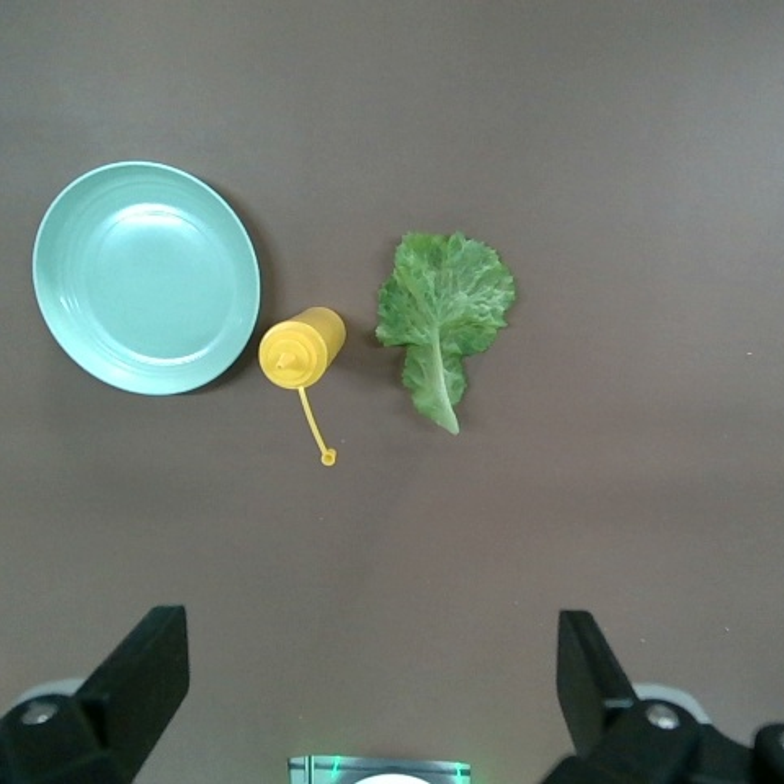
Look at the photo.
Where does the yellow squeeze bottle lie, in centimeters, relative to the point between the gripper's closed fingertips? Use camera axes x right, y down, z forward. (-7.2, -9.2, 26.2)
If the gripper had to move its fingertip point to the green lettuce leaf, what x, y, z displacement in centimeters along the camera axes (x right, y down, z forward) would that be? (3.3, -14.6, 38.5)
